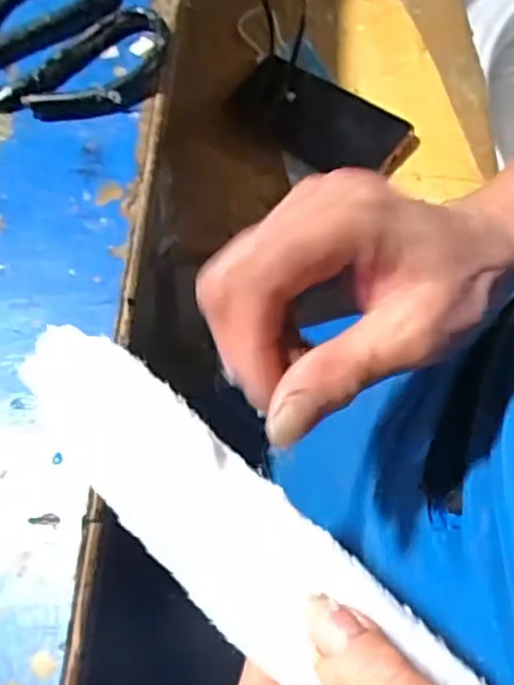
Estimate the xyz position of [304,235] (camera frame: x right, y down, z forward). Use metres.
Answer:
(0.015, -0.030, 0.191)

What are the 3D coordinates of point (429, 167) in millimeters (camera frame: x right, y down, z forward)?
(157, -153, 584)

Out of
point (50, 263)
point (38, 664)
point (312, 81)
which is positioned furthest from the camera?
point (312, 81)

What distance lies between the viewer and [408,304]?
197 millimetres

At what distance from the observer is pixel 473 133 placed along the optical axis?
603mm

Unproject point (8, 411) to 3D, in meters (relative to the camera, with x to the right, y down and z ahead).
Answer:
(-0.103, 0.031, 0.290)

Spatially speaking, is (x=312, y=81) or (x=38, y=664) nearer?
(x=38, y=664)

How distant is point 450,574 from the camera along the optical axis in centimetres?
23.6

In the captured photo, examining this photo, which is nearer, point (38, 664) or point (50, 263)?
point (38, 664)

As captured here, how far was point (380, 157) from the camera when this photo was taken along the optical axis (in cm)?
59.4

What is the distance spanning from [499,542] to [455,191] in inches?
16.88

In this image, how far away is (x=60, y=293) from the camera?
315 mm

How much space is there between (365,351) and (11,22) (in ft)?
0.997

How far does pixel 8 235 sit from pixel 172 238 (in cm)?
30.0

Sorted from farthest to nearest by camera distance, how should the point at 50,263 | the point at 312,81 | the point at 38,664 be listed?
1. the point at 312,81
2. the point at 50,263
3. the point at 38,664

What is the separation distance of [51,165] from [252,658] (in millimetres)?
269

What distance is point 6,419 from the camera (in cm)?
28.8

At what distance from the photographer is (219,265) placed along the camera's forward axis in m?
0.213

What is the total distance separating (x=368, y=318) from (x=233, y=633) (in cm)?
10.0

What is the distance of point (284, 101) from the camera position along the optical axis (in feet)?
2.023

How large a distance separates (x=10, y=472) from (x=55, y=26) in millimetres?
242

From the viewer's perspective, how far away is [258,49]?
2.267 ft
